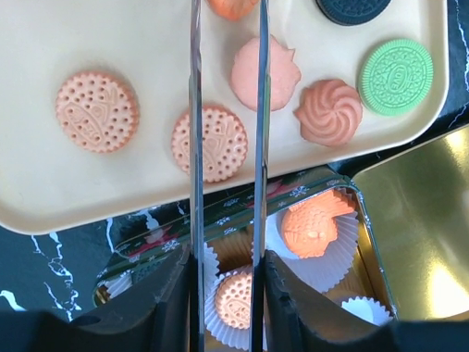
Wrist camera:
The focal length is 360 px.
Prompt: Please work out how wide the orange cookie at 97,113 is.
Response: 0.048 m

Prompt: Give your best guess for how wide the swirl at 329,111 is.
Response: 0.041 m

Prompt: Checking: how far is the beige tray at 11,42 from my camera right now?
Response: 0.209 m

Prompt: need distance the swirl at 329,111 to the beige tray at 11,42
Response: 0.193 m

